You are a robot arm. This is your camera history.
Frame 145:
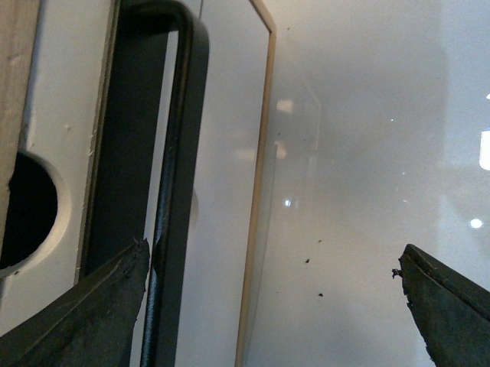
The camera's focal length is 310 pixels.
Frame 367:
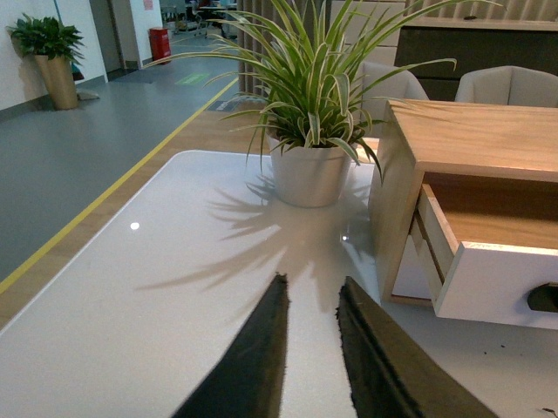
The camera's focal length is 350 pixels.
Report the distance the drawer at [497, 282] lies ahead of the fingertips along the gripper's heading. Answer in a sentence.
Along the gripper's pointing direction, the drawer at [497, 282] lies ahead of the fingertips by 135mm.
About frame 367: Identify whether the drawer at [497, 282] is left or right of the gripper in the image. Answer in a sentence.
Horizontally, the drawer at [497, 282] is offset from the gripper to the right.
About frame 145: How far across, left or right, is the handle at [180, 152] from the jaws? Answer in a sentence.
For the fingers to line up with the handle at [180, 152], the hand should shift 31mm to the left.
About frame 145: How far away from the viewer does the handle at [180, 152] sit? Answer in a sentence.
The handle at [180, 152] lies at roughly 107mm from the camera.
